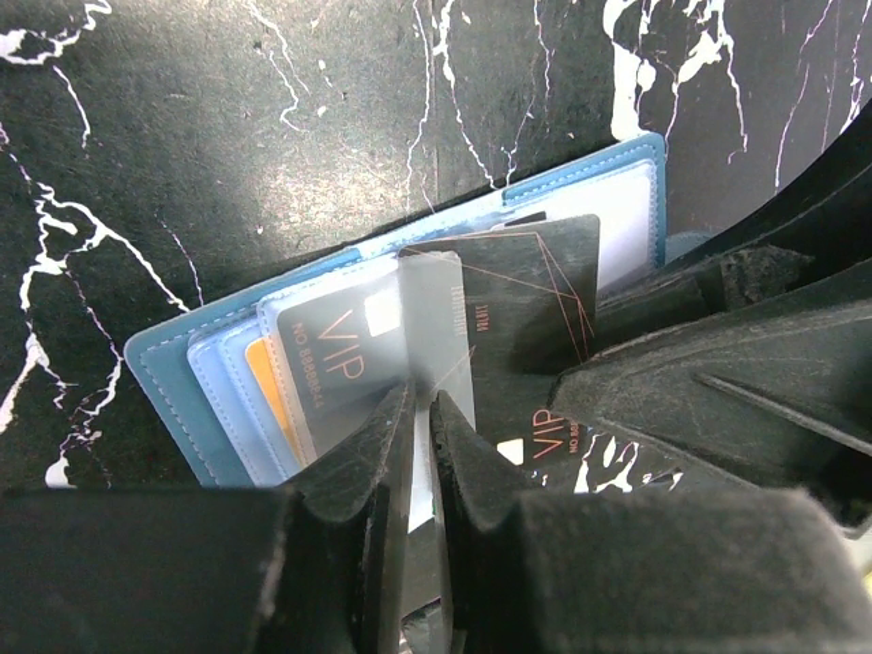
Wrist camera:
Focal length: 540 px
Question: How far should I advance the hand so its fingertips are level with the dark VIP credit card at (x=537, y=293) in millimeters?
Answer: 22 mm.

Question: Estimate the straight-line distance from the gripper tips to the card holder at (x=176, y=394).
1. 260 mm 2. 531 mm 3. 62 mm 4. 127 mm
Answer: 3. 62 mm

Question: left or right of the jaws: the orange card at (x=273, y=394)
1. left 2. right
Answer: 1. left

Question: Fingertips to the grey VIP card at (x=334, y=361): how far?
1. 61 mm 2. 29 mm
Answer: 2. 29 mm

